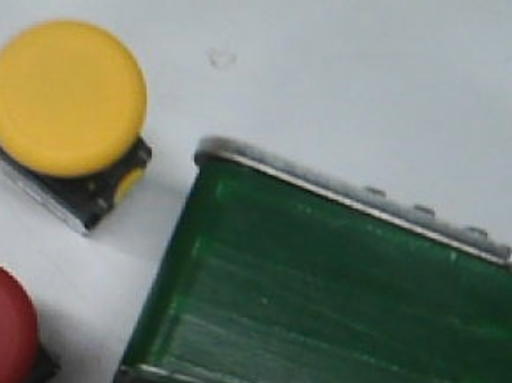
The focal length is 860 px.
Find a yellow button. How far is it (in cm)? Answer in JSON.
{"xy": [67, 90], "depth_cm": 20.4}
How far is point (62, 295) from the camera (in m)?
0.273
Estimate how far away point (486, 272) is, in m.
0.215
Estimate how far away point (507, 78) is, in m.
0.296
